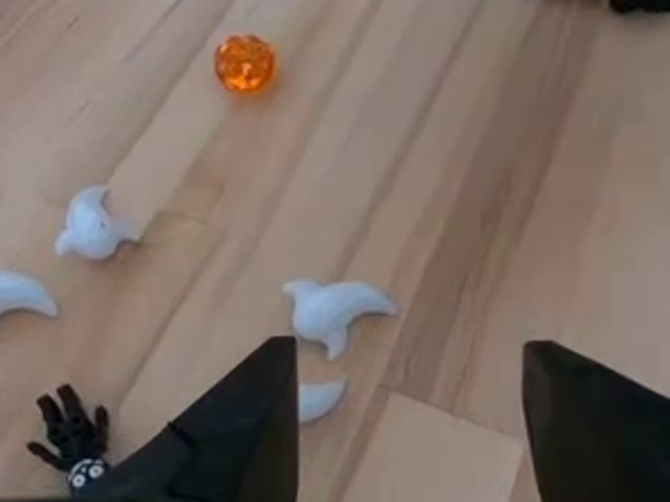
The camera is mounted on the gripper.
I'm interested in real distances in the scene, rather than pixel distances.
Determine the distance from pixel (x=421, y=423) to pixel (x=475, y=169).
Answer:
10 cm
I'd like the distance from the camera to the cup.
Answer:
can't see any cup
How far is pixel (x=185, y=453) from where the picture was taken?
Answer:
7 cm
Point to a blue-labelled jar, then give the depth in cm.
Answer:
not found
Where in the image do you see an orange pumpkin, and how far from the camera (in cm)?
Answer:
(x=244, y=60), 28 cm
